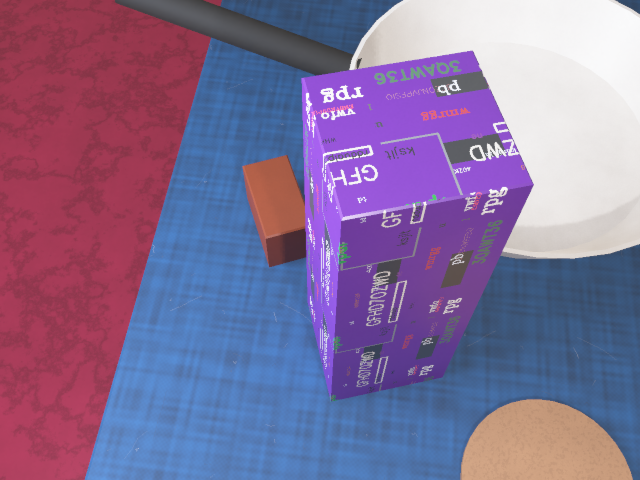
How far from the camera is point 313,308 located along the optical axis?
0.39 metres

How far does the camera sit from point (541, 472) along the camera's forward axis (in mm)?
375

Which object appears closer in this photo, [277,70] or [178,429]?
[178,429]

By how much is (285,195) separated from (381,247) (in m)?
0.18

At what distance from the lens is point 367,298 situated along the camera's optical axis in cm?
28.4

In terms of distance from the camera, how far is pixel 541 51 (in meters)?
0.53

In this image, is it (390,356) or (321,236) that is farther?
(390,356)

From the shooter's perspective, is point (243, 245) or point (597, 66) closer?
point (243, 245)

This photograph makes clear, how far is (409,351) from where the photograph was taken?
35.2 cm

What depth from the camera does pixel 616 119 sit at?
498 mm

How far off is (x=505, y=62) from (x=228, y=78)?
21.0 centimetres

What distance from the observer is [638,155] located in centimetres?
48.2

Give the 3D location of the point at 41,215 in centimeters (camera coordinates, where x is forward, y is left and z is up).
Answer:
(150.5, 60.4, 5.3)

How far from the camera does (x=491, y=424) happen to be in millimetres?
388

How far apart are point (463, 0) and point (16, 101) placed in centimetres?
142.9

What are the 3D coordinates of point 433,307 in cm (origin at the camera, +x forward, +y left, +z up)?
(30.8, -5.0, -3.0)

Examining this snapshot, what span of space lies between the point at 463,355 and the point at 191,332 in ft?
0.54
